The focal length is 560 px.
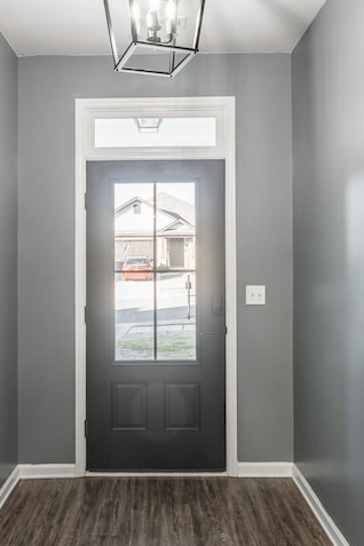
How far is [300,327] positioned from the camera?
337cm

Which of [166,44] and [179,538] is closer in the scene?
[166,44]

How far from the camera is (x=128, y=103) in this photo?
3.48 metres

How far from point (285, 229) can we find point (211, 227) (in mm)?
462

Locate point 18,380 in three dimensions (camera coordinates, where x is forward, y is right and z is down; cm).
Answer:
(345, -102, 67)

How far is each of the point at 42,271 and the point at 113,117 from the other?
41.5 inches

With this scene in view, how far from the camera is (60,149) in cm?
349

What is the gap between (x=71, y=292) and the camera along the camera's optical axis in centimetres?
348

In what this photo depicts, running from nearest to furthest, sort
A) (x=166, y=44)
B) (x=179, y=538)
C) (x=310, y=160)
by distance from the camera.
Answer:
(x=166, y=44) < (x=179, y=538) < (x=310, y=160)

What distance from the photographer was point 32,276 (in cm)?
347

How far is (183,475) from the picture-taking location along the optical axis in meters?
3.50

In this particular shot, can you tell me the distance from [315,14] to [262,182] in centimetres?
96

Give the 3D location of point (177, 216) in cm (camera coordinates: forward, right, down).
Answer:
(352, -3, -34)

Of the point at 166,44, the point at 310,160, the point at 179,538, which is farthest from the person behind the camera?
the point at 310,160

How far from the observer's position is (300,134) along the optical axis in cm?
336

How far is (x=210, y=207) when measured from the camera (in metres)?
3.54

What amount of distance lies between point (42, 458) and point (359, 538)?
76.6 inches

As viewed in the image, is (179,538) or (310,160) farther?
(310,160)

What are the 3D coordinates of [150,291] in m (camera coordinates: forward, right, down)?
(3.50, -0.20, 0.12)

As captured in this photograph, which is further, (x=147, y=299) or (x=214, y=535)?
(x=147, y=299)

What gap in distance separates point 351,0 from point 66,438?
281cm

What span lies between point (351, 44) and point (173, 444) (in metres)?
2.42

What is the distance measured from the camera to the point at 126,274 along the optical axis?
3499 millimetres
